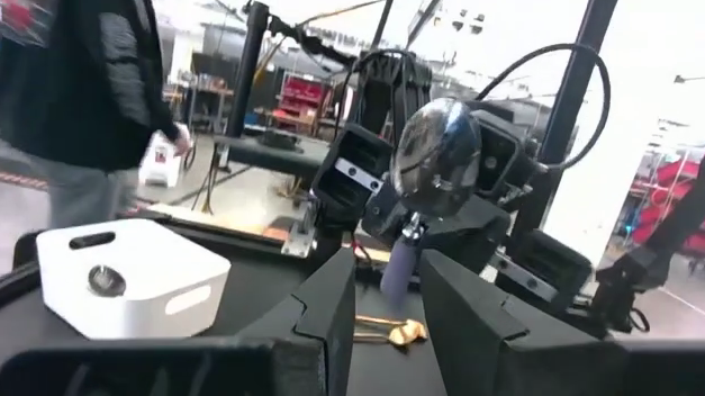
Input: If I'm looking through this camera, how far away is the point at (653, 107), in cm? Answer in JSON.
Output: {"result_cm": 352.4}
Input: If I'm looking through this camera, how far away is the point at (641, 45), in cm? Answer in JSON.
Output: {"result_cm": 338.3}
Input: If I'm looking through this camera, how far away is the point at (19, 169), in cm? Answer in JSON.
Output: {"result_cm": 312.2}
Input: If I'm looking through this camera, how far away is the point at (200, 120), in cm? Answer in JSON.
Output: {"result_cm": 494.7}
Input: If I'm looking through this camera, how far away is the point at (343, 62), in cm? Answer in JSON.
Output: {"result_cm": 124.1}
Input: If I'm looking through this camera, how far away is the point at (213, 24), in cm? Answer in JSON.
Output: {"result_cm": 475.3}
